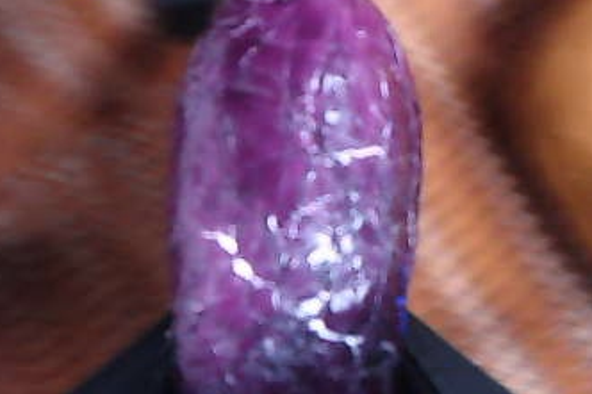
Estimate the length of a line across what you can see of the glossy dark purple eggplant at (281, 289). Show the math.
Physical size ≈ 2.7 cm
Edges: (175, 283), (403, 296)
Size in the image = sqrt((403 - 175)^2 + (296 - 283)^2) = 228 px
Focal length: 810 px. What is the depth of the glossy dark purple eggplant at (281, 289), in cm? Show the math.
Distance from the camera = focal length * physical size / size in the image = 810 * 2.7 / 228 = 9.6 cm
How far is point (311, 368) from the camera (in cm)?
9.2
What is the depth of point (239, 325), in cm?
9.1
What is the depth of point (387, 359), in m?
0.097
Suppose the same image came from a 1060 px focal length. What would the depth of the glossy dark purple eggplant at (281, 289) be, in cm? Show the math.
Distance from the camera = focal length * physical size / size in the image = 1060 * 2.7 / 228 = 12.6 cm
